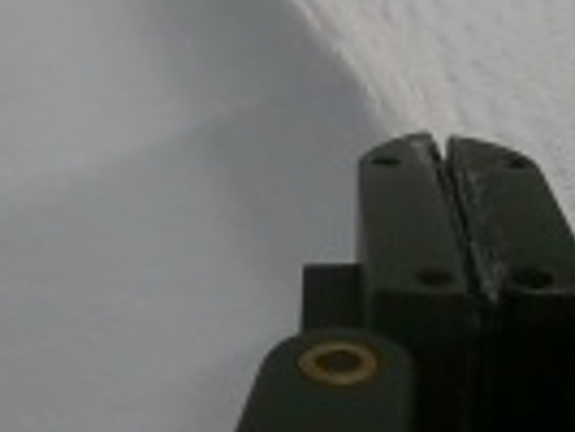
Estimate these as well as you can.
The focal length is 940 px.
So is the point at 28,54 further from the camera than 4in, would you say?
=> yes
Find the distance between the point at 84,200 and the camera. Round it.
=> roughly 5in
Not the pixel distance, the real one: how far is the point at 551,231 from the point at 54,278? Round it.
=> roughly 3in
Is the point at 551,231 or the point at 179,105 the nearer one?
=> the point at 551,231
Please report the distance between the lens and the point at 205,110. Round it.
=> roughly 6in
